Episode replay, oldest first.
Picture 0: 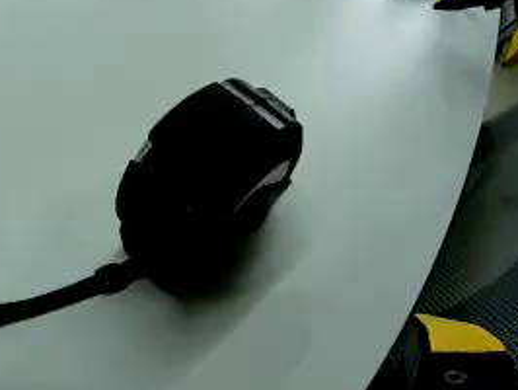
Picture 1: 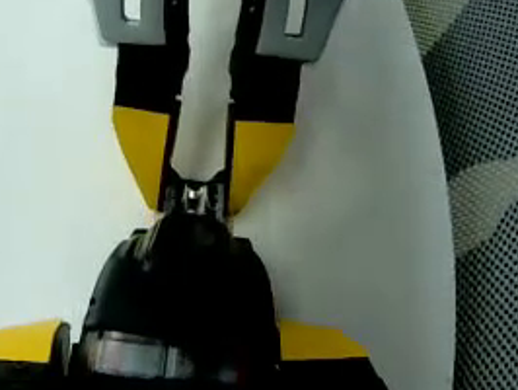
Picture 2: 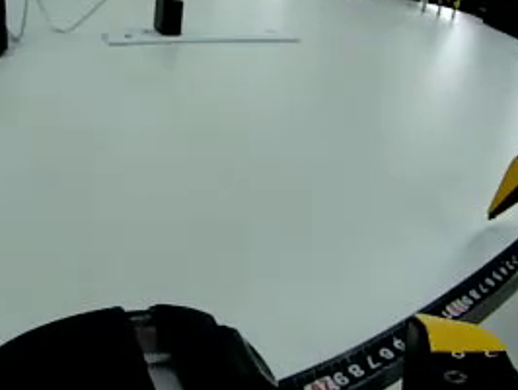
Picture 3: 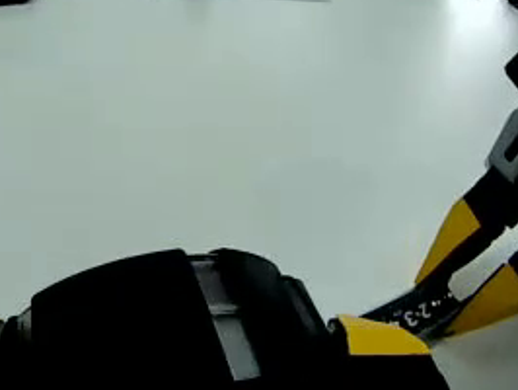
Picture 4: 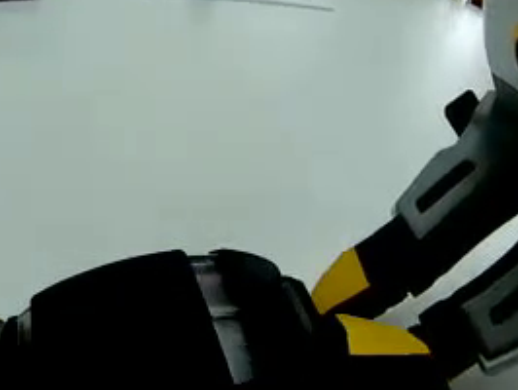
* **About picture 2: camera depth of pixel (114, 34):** 51 centimetres
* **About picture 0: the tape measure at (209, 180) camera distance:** 15 centimetres
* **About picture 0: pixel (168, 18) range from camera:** 35 centimetres
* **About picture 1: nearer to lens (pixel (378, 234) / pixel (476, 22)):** pixel (378, 234)
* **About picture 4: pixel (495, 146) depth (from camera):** 13 centimetres
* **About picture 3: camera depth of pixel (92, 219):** 20 centimetres
